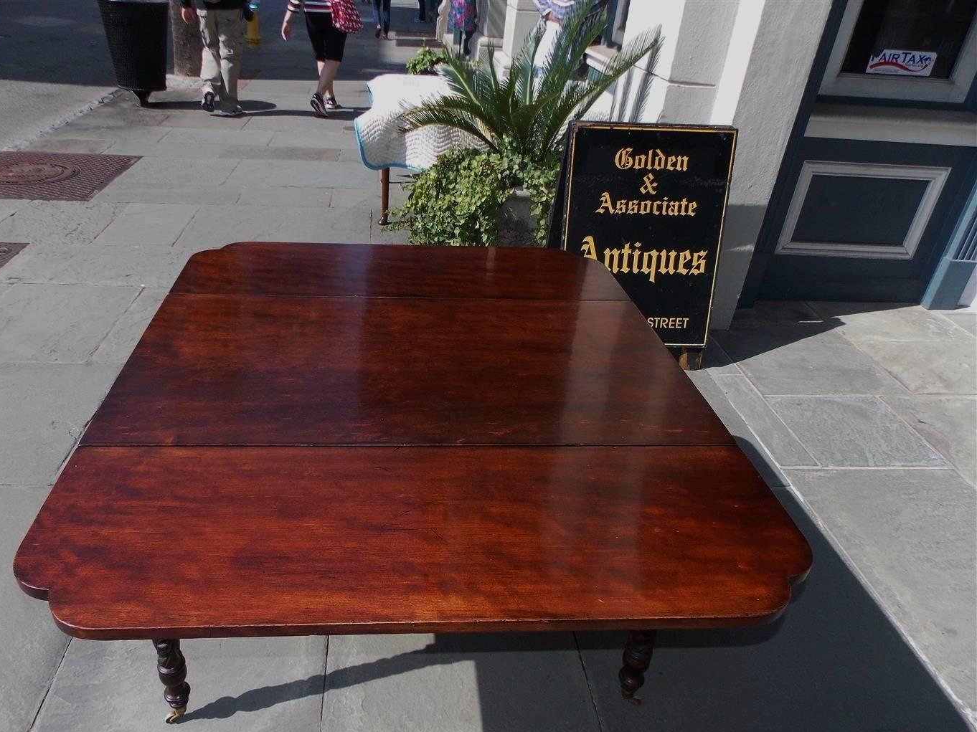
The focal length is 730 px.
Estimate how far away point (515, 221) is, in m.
4.305
